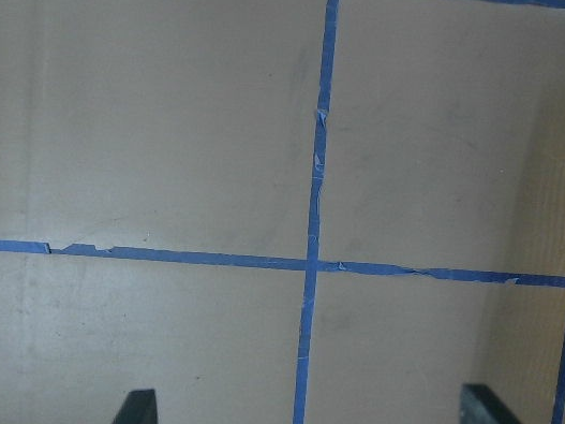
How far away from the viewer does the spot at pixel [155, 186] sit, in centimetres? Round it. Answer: roughly 42 centimetres
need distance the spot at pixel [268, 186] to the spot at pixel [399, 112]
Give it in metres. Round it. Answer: roughly 0.13 metres
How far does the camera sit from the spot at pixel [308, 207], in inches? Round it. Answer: roughly 17 inches
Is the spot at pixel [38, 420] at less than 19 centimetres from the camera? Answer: no
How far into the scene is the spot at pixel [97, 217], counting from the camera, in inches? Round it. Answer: roughly 17 inches
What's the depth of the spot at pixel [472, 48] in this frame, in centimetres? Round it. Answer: roughly 42 centimetres
